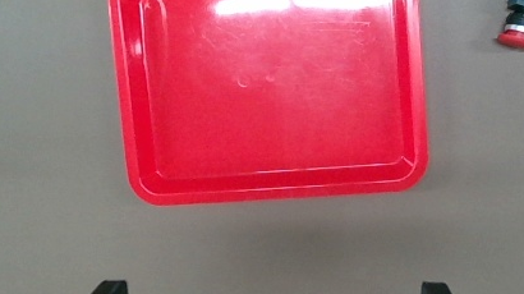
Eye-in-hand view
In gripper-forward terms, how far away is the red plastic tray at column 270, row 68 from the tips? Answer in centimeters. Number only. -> 40.1
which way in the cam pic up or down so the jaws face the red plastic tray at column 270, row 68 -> up
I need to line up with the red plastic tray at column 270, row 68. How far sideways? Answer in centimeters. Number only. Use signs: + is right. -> -3.2
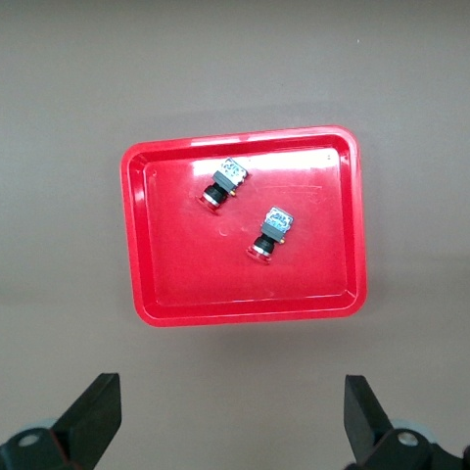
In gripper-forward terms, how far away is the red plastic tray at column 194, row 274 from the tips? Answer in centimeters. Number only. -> 40.3
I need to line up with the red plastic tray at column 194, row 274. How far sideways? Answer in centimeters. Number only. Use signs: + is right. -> -8.5
